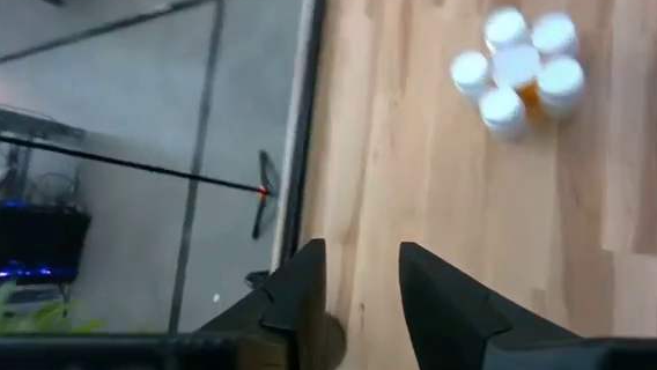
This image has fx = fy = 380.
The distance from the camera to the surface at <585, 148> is 14.9 inches.
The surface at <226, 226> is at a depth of 71.0 inches.
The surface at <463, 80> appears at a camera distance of 15.2 inches.
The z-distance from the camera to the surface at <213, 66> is 78.7 inches.
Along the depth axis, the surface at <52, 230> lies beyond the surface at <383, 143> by 74.8 inches.
